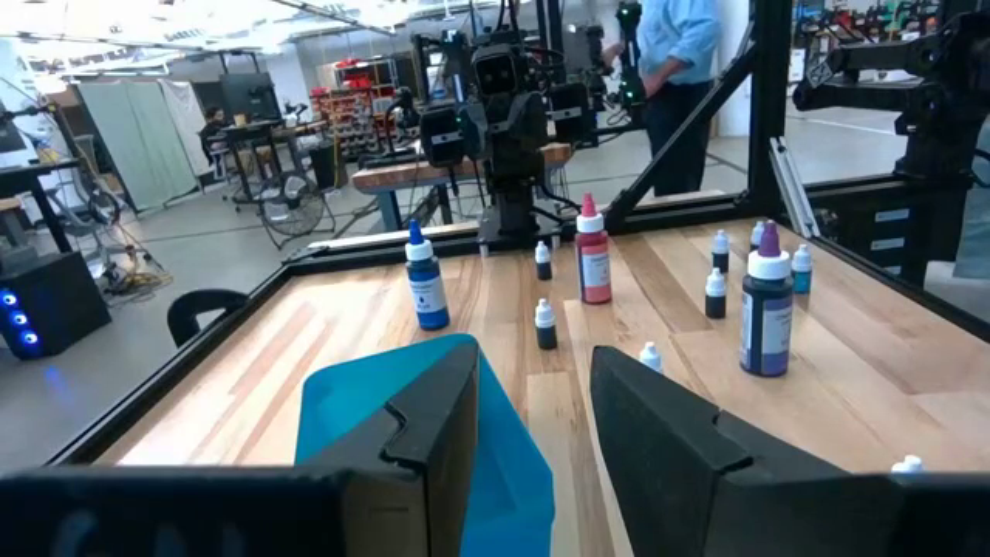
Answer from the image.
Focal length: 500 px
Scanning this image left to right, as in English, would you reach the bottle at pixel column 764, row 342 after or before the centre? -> After
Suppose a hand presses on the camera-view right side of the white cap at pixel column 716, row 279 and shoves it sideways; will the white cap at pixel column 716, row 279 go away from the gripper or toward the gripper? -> Toward the gripper
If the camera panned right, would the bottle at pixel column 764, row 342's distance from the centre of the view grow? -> No
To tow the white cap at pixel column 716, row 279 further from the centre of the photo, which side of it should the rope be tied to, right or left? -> Right
